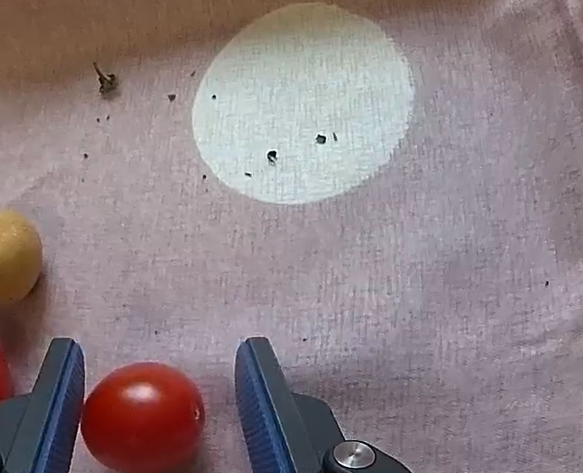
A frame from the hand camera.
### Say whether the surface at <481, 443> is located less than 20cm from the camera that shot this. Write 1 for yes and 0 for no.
1

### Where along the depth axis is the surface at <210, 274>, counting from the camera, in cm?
14.6cm

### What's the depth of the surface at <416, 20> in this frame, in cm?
16.6cm

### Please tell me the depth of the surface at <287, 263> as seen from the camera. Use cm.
14.4cm

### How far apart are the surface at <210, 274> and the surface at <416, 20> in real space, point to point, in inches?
4.1in

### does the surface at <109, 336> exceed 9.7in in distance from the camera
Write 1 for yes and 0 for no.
0

